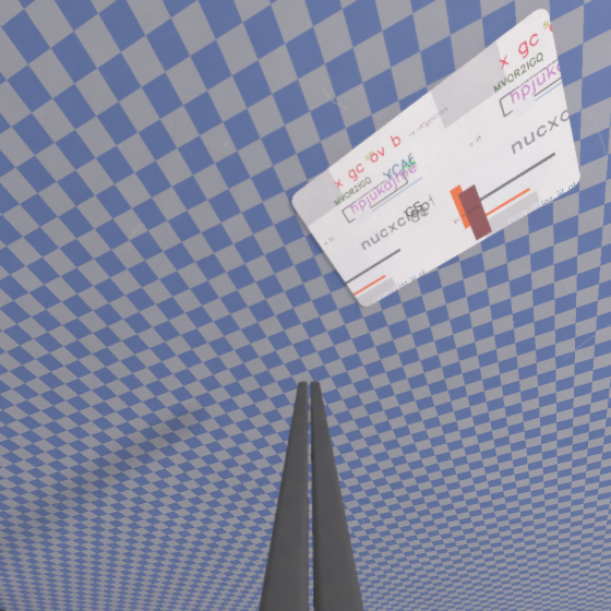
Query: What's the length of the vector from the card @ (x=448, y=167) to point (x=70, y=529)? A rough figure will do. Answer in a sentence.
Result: From the card @ (x=448, y=167) to point (x=70, y=529) it is 33 centimetres.
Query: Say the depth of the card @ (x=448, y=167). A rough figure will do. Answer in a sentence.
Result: From where the picture was taken, the card @ (x=448, y=167) is about 9 centimetres away.
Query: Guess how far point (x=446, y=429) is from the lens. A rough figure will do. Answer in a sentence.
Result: From the lens, point (x=446, y=429) is about 16 centimetres away.
